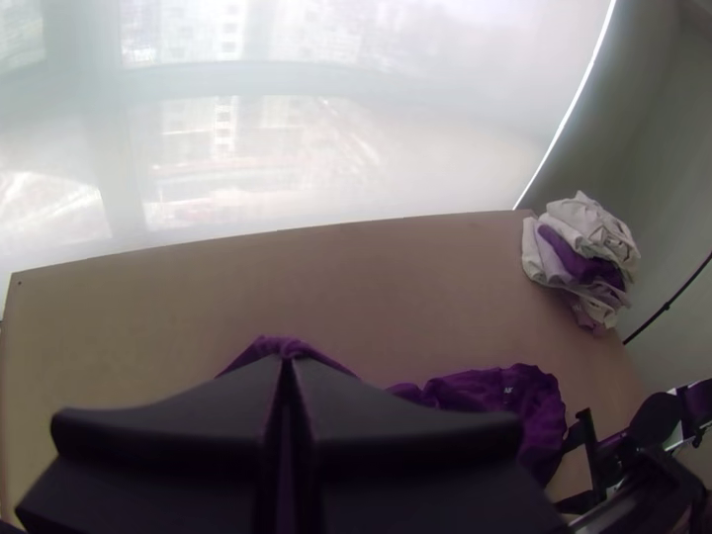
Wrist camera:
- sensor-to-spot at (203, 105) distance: 54.9 cm
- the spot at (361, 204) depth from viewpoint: 92.5 cm
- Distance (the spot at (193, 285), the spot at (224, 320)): 7.5 cm
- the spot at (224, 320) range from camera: 42.1 cm
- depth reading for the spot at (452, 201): 107.7 cm
